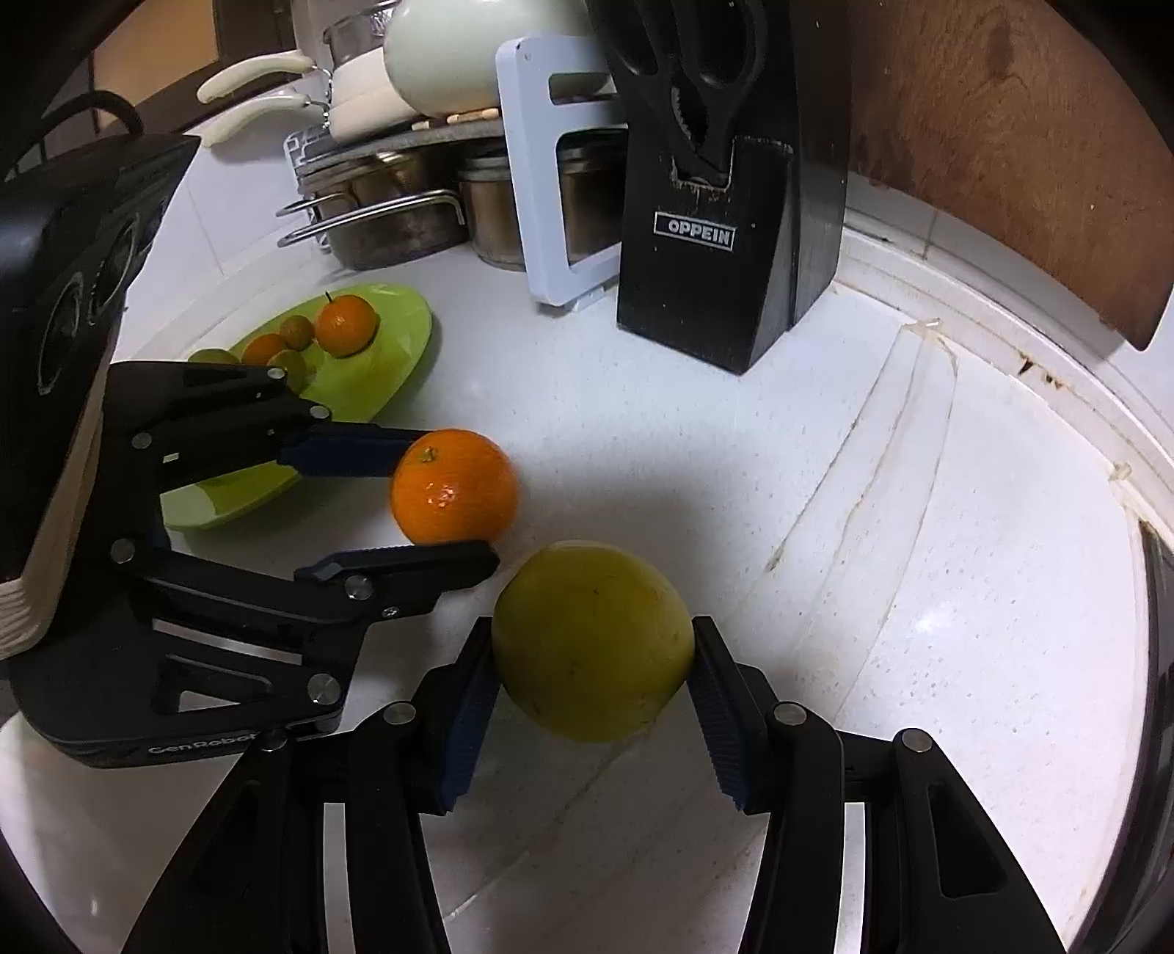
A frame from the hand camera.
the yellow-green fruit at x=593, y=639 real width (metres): 0.04
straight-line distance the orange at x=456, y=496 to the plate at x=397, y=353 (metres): 0.14
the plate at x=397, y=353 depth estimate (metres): 0.22
